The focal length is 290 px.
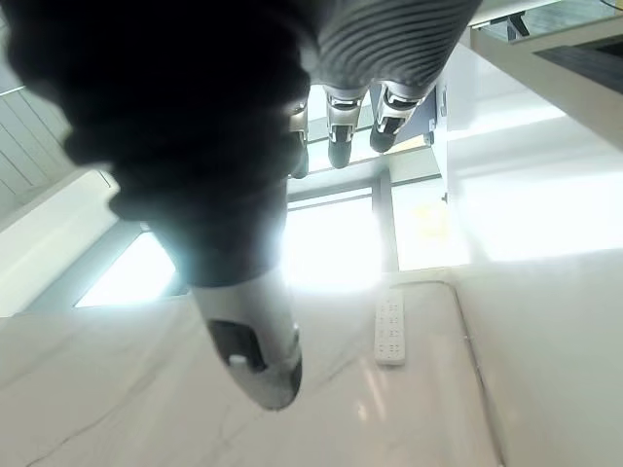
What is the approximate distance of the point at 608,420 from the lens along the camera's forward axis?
0.702ft

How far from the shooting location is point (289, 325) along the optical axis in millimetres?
78

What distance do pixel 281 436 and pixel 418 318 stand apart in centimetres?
43.6

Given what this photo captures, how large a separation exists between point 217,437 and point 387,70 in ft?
2.545

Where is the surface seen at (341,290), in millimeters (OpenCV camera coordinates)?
(119, 142, 933)

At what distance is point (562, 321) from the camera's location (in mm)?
273

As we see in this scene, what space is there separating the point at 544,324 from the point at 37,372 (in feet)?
4.560

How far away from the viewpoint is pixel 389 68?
0.088 m

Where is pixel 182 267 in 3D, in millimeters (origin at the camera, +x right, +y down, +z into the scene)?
(-27, 5, 65)

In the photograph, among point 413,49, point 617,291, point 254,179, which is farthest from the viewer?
point 617,291

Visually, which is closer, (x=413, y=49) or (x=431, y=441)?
(x=413, y=49)

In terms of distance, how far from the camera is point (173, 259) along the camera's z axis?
0.065 meters

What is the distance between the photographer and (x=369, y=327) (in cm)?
79.3

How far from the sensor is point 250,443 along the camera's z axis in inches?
24.89

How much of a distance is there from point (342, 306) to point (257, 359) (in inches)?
32.81

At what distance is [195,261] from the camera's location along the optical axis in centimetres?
6.3

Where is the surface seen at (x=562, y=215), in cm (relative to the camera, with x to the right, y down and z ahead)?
(21.7, -2.6, 24.4)

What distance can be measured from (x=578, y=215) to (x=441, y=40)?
8.88 inches

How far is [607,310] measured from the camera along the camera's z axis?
0.660 ft

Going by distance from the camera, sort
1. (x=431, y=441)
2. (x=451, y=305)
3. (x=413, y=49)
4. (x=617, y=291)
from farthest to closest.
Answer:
1. (x=451, y=305)
2. (x=431, y=441)
3. (x=617, y=291)
4. (x=413, y=49)

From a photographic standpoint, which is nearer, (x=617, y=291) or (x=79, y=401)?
(x=617, y=291)

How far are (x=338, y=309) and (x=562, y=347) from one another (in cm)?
61.7

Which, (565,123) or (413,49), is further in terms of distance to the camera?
(565,123)
